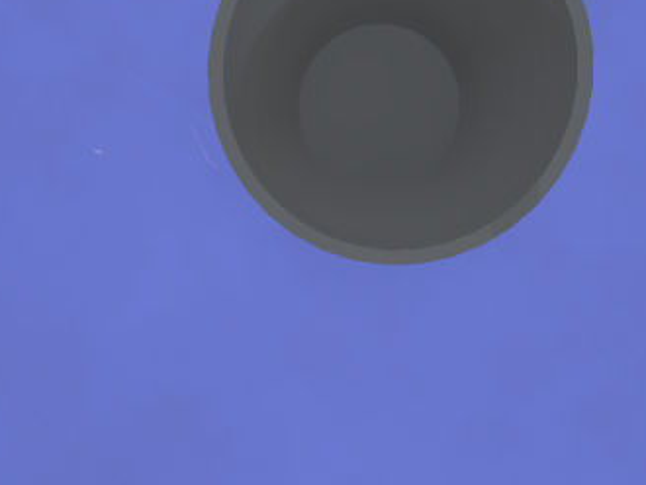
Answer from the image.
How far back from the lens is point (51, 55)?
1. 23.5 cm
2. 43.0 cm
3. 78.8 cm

1

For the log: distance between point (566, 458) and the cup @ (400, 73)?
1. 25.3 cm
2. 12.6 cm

2

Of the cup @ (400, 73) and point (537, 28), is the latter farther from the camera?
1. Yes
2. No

2

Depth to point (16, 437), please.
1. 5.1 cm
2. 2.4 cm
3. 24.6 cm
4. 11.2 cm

3

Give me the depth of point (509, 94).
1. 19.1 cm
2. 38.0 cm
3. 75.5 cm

1

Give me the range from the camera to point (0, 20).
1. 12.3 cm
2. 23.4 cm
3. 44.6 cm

2

